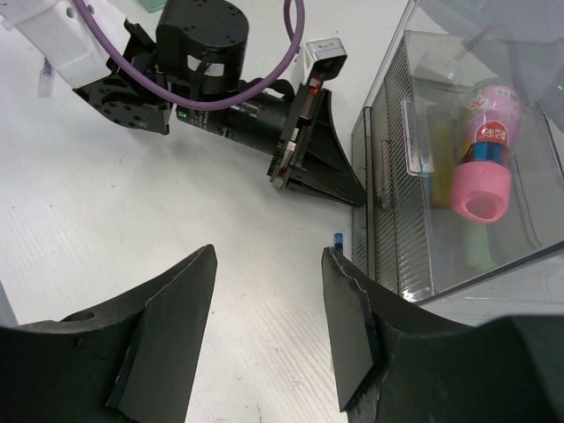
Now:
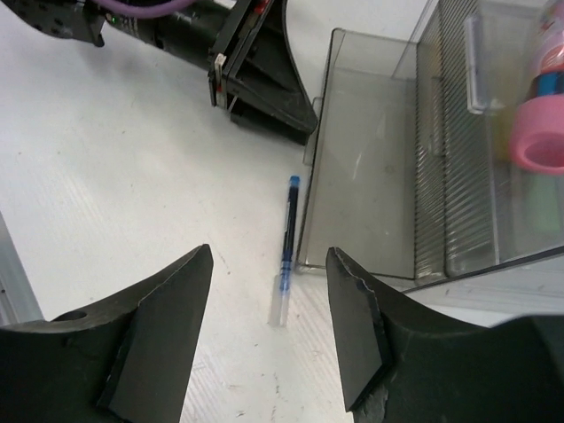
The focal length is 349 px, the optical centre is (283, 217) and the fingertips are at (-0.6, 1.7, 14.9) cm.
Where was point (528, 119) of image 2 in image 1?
[466, 179]
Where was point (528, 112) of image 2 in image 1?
[466, 173]
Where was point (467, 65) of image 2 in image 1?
[404, 137]
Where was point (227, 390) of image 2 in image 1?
out of view
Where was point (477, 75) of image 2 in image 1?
[412, 146]
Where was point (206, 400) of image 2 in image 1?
out of view
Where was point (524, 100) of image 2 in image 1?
[461, 163]
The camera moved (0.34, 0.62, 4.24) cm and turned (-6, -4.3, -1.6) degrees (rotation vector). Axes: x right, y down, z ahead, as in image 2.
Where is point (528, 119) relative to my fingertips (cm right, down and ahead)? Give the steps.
Same point in image 1: (466, 179)
Lens distortion: small
Corrected for the turn = (466, 179) rotated by (6, 4.3, 1.6) degrees = (506, 145)
Disparity in y = 145 - 119 = 26 px
Pixels from centre = 145 - 217 = -72 px
Depth = (focal length * move down - pixels from centre * move ahead) / disparity = (349 * 0.62 - (-72) * 4.24) / 26 = (216.38 - (-305.28)) / 26 = 521.66 / 26 = 20.1 cm
Right of the camera: about 14.4 cm
Down from the camera: about -5.7 cm
Offset = (right, down, depth) - fingertips = (14.4, -5.7, 20.1) - (-0.6, 1.7, 14.9) = (15.0, -7.4, 5.2) cm
If I closed now, would that point be between the fingertips? no
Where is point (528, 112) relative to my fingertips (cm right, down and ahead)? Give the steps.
Same point in image 1: (466, 173)
Lens distortion: small
Corrected for the turn = (466, 173) rotated by (6, 4.3, 1.6) degrees = (507, 138)
Disparity in y = 138 - 112 = 26 px
Pixels from centre = 138 - 217 = -79 px
Depth = (focal length * move down - pixels from centre * move ahead) / disparity = (349 * 0.62 - (-79) * 4.24) / 26 = (216.38 - (-334.96)) / 26 = 551.34 / 26 = 21.2 cm
Right of the camera: about 15.2 cm
Down from the camera: about -6.5 cm
Offset = (right, down, depth) - fingertips = (15.2, -6.5, 21.2) - (-0.6, 1.7, 14.9) = (15.8, -8.2, 6.3) cm
If I closed now, would that point be between the fingertips? no
